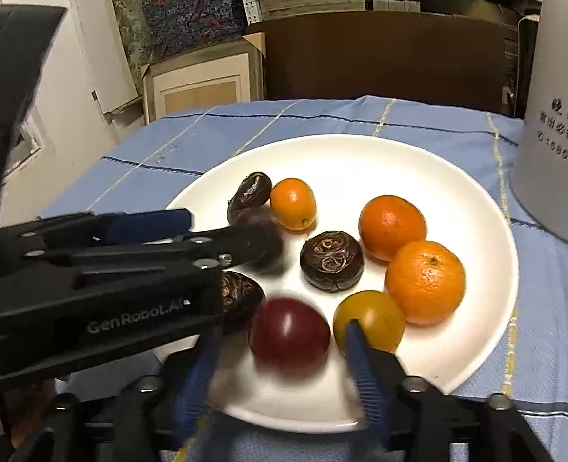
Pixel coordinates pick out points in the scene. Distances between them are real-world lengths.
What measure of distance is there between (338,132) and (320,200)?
6.17 inches

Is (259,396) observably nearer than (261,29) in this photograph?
Yes

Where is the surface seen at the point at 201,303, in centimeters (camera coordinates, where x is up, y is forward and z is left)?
(-2.0, 7.9, 2.3)

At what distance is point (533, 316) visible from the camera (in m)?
0.142

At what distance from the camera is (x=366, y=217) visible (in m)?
0.182

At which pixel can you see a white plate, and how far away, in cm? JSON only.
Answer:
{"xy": [467, 191], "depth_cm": 19.8}

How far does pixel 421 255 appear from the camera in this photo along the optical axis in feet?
0.464

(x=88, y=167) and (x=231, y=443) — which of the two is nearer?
(x=231, y=443)

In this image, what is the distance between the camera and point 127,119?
124.3 cm

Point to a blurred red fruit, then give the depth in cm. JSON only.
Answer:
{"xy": [289, 332], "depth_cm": 12.1}

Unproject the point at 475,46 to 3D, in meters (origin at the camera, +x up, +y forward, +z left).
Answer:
(0.575, 0.652, -0.578)

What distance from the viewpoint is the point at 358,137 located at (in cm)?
27.3

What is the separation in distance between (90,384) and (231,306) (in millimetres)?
127

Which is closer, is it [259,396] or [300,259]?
[259,396]

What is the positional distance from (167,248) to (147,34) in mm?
1592

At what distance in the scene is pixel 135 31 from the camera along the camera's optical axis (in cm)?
109.9

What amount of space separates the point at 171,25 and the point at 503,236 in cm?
150.7

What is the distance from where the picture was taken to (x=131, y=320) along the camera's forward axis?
0.065 meters

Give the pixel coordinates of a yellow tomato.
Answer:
(370,320)

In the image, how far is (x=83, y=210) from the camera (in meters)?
0.346
